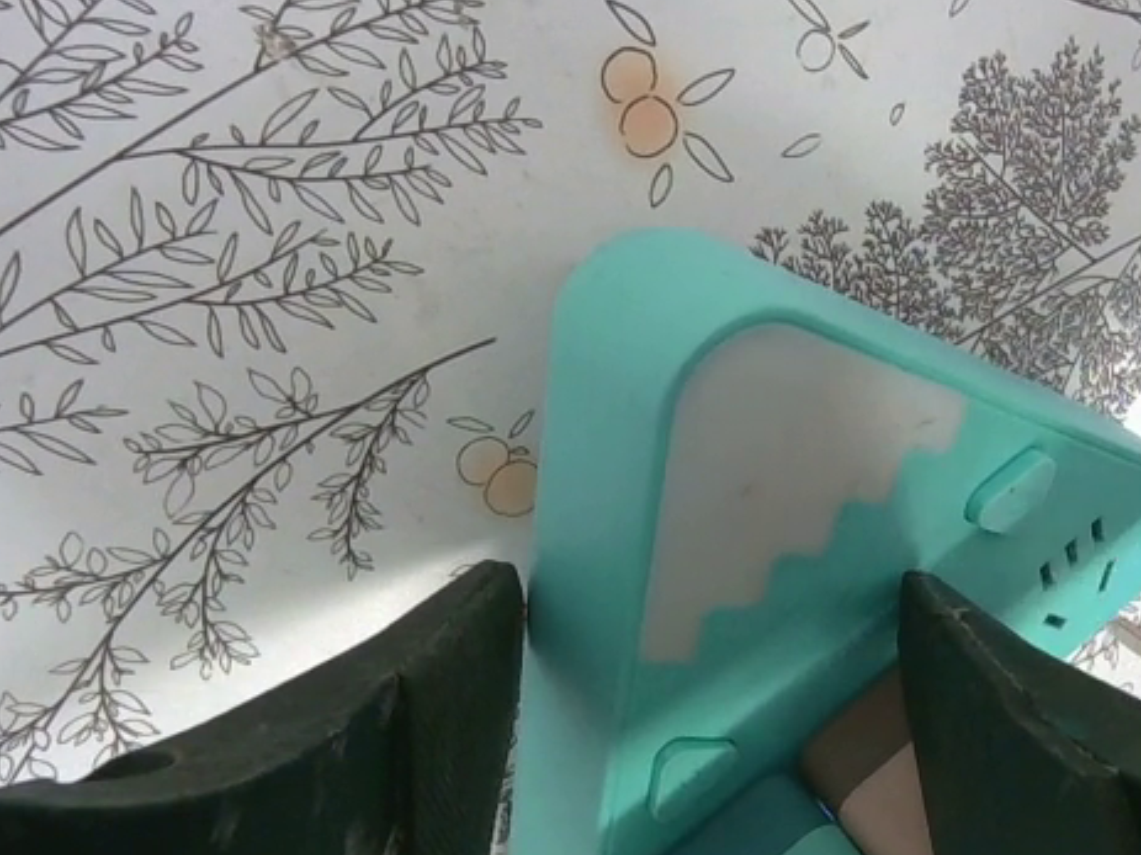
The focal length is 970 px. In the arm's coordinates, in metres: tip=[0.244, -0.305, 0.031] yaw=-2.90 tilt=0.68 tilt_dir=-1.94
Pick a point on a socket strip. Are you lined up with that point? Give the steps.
Socket strip: pixel (656, 390)
Going straight down, the gripper lands at: (703, 586)
Gap right in the picture ~ -0.016 m
Gap up in the picture ~ 0.038 m
Picture right, in the arm's axes = (cos(yaw), sin(yaw)) = (cos(-2.90), sin(-2.90)) = (-0.971, -0.239)
Picture up, in the arm's axes = (-sin(yaw), cos(yaw)) = (0.239, -0.971)
Move = gap right * picture right + gap up * picture up = -0.016 * (-0.971, -0.239) + 0.038 * (0.239, -0.971) = (0.025, -0.033) m
Goal = tip + move = (0.244, -0.305) + (0.025, -0.033) = (0.269, -0.338) m
Length of the move = sqrt(0.025**2 + (-0.033)**2) = 0.041 m
Lined up (within 0.02 m)? 0.041 >= 0.02, so no
